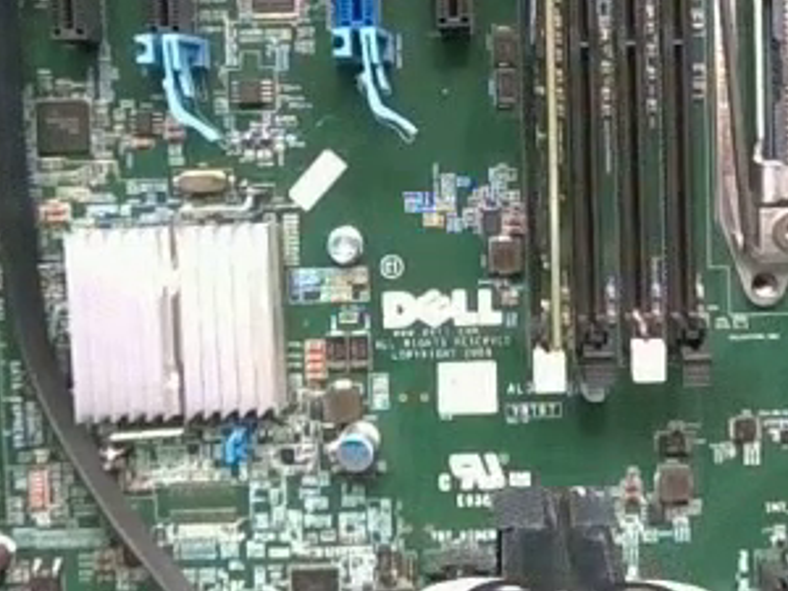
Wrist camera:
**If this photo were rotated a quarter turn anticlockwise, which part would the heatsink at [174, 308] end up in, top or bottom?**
bottom

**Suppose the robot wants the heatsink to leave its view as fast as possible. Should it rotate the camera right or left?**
right

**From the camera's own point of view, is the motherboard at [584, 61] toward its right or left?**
right

